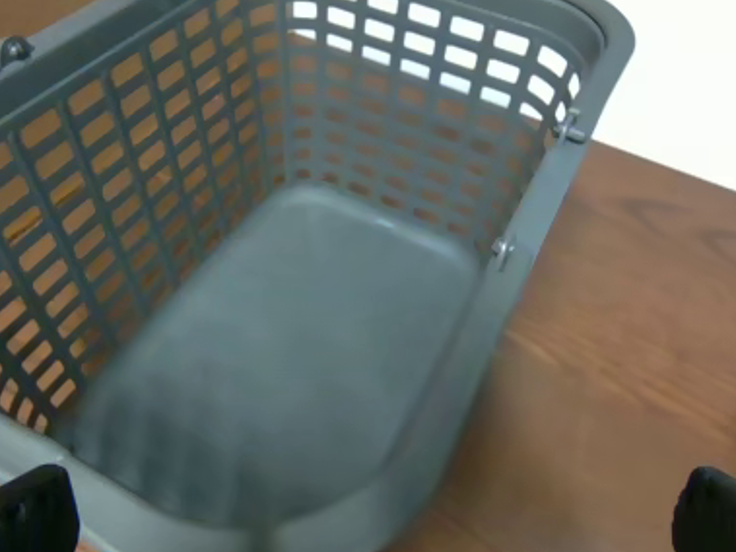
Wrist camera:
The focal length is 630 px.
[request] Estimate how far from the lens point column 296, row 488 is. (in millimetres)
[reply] Approx. 453 millimetres.
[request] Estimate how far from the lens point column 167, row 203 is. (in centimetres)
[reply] Approx. 49.8 centimetres.
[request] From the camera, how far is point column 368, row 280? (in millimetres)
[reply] Approx. 580 millimetres.
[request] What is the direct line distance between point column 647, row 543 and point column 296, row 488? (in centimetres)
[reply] Approx. 26.0 centimetres.
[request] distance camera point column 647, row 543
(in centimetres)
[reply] Approx. 45.8 centimetres.
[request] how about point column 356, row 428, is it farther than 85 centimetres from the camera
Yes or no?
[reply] No.
